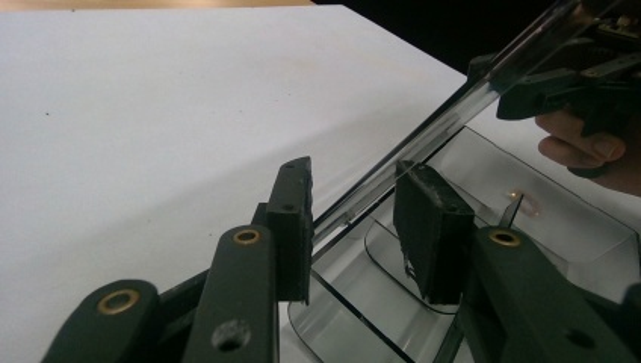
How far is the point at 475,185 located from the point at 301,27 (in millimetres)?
291

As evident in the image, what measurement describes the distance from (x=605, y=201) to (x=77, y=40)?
0.49m

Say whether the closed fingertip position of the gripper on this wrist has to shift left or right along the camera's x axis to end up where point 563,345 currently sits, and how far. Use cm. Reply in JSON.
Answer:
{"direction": "right", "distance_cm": 1.8}

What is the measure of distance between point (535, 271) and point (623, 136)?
263 mm

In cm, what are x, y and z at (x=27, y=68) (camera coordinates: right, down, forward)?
(-19.0, -7.3, 21.2)

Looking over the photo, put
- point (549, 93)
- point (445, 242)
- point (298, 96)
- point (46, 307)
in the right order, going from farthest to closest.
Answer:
point (298, 96)
point (549, 93)
point (46, 307)
point (445, 242)

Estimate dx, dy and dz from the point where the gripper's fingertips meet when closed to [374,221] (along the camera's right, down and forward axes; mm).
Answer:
(23, 23, 92)

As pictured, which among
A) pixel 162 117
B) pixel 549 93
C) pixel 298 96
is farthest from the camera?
pixel 298 96

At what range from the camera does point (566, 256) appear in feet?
0.78

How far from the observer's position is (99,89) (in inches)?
8.57

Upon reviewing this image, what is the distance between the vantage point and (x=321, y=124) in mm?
267

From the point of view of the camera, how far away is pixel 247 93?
269mm

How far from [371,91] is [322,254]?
0.722ft

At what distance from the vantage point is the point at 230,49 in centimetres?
31.6

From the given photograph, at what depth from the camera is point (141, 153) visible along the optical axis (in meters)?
0.19

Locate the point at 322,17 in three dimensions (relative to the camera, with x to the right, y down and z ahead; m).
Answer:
(0.003, -0.236, 0.470)

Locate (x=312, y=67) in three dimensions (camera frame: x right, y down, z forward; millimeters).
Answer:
(-9, -119, 341)

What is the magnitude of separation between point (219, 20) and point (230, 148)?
0.22 metres

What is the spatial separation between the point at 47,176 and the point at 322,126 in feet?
0.58

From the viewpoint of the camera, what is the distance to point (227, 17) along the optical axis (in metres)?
0.37

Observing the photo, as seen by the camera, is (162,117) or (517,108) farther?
(162,117)

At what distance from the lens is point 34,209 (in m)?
0.15

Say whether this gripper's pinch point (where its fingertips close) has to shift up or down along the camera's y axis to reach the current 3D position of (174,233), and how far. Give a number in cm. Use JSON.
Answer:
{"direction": "down", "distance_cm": 2.3}

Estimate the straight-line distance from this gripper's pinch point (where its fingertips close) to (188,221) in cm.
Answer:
9.6

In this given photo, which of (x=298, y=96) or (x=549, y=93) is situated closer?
(x=549, y=93)

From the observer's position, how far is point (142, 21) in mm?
305
